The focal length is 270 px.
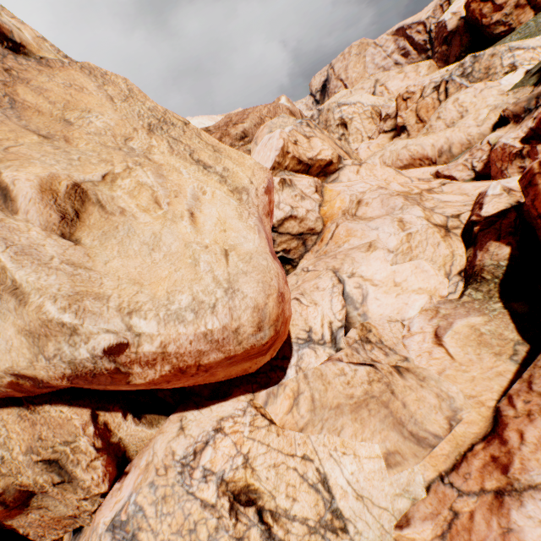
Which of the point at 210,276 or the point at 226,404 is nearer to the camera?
the point at 210,276

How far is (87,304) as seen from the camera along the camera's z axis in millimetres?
4055

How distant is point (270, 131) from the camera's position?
1914 centimetres

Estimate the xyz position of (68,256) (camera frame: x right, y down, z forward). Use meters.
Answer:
(-3.52, -0.24, 4.71)

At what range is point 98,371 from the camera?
4.32 m

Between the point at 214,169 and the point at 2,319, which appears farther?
the point at 214,169

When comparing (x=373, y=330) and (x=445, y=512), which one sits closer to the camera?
(x=445, y=512)

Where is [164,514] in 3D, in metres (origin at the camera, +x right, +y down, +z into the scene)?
(-2.29, 5.27, 5.84)

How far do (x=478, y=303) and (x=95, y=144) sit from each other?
42.5ft

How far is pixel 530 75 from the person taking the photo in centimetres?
1556

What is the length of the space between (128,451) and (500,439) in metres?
9.77

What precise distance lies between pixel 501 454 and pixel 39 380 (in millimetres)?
9720

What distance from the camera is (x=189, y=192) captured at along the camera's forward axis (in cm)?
741

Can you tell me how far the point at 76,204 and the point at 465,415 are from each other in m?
10.9

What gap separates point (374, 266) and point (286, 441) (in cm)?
692

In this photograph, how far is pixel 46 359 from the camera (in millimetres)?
4000

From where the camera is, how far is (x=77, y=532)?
9.06m

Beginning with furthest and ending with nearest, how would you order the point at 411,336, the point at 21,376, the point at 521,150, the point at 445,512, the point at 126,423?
the point at 521,150 > the point at 411,336 > the point at 126,423 > the point at 445,512 > the point at 21,376

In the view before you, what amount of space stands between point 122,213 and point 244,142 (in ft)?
62.6

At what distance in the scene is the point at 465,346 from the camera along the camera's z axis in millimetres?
8211

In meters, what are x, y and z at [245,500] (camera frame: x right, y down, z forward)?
(-0.57, 5.22, 6.13)

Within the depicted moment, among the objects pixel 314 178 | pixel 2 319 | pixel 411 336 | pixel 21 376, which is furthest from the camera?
pixel 314 178

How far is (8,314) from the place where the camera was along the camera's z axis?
13.5 ft
